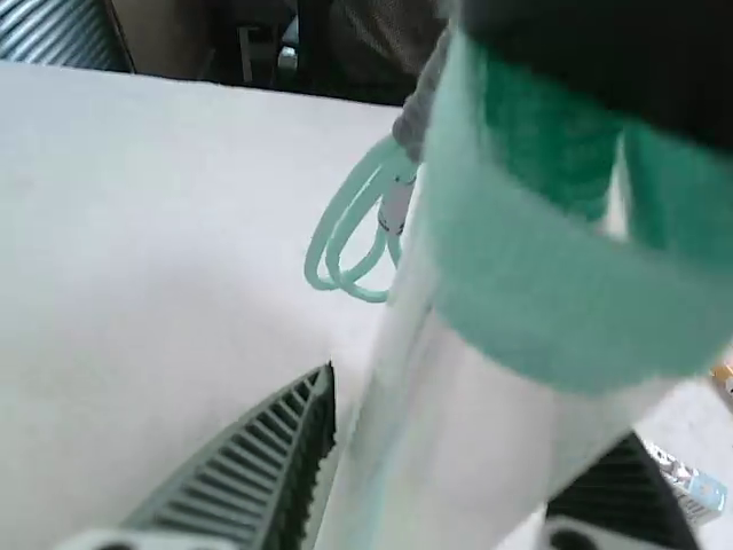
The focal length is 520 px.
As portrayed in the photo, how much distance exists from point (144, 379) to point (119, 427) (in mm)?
24

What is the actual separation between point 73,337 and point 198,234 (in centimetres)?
8.5

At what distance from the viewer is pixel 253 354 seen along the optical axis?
10.14 inches

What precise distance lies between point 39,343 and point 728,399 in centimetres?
35.7

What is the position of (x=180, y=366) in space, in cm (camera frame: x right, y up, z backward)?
(-8.3, -4.6, -24.8)

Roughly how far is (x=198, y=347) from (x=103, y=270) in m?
0.07

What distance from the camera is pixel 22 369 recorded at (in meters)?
0.24

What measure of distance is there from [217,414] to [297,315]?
0.216 feet

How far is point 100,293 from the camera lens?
0.27 metres

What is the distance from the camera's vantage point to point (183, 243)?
0.965ft

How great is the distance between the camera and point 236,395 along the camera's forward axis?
0.24 meters

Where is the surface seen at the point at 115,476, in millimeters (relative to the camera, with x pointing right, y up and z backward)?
(-98, -84, -214)

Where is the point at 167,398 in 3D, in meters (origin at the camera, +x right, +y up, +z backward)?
(-0.085, -0.058, -0.237)

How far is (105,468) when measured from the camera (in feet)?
0.71

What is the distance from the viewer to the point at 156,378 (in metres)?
0.24

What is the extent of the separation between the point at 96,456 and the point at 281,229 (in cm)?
15.1

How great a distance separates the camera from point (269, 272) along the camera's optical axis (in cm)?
29.2

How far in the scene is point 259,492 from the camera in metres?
0.09
